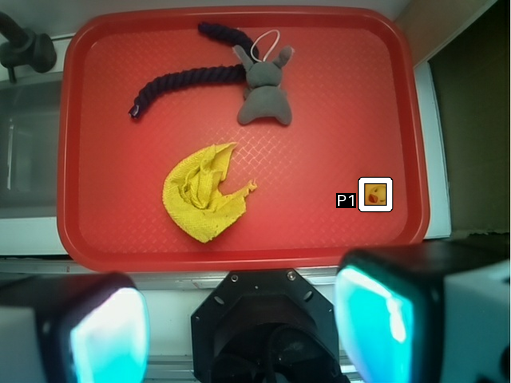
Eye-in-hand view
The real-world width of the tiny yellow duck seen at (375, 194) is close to 0.033 m.
